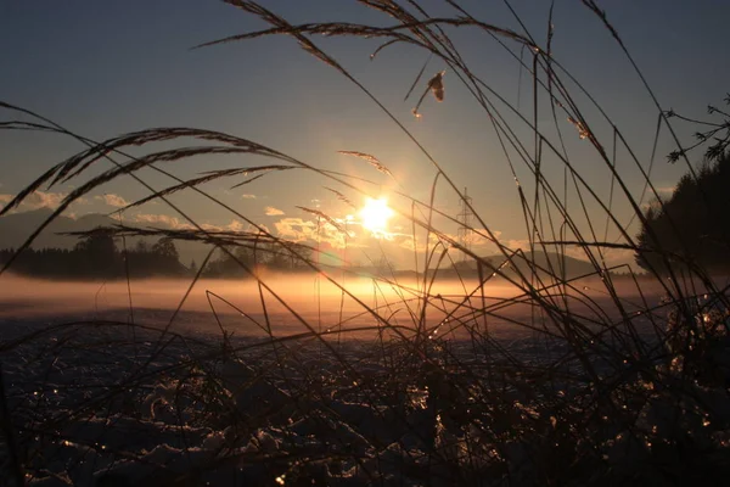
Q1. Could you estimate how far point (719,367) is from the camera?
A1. roughly 71.5 centimeters

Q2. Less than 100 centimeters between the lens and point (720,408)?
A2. yes

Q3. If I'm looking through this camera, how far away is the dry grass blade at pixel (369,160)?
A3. roughly 106.7 centimeters

